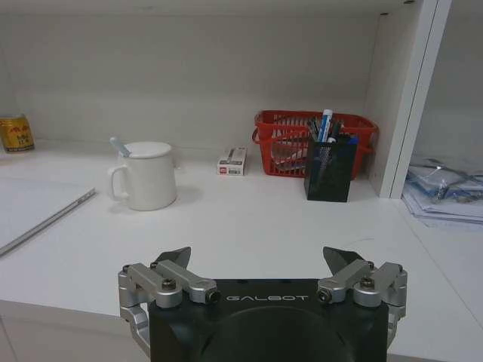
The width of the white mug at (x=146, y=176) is 10.7 centimetres.
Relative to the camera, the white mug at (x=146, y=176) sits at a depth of 47.0 centimetres.
